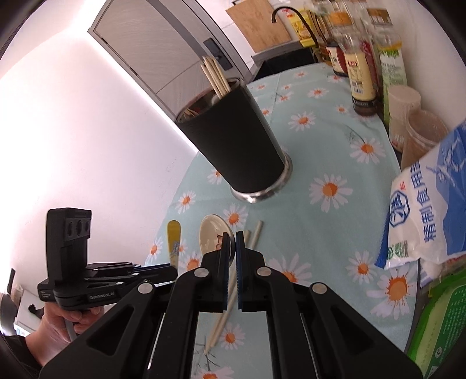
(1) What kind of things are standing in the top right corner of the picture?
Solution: They are bottles and jars.
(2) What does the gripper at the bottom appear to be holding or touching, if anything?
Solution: It appears to be holding a pale, rounded, spoon-like object at its tip.
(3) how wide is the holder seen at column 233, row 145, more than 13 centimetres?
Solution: No
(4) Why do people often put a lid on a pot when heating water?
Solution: To make it boil faster
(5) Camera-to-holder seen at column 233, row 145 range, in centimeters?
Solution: 21.2
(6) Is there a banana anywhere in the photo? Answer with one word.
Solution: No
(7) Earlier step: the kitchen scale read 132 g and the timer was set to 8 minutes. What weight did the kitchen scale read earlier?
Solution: The kitchen scale read 132 g.
